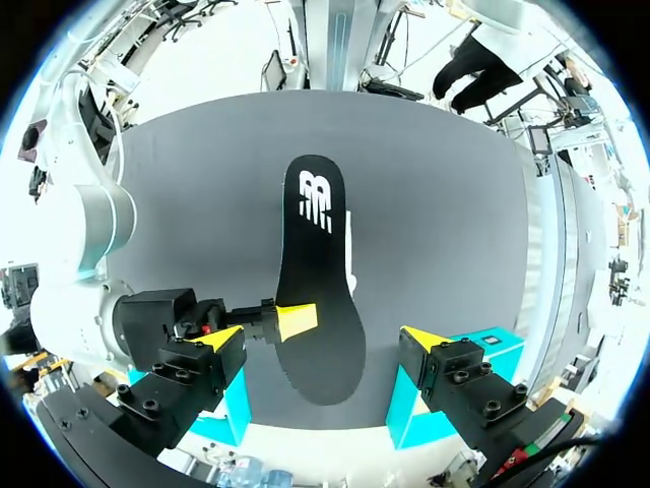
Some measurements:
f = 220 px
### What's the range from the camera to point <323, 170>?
I'd estimate 19.7 cm.

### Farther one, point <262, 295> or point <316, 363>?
Point <262, 295>.

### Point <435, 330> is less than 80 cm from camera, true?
yes

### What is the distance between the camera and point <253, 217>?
Around 47.2 cm.

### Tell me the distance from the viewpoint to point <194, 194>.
Maybe 46.8 cm.

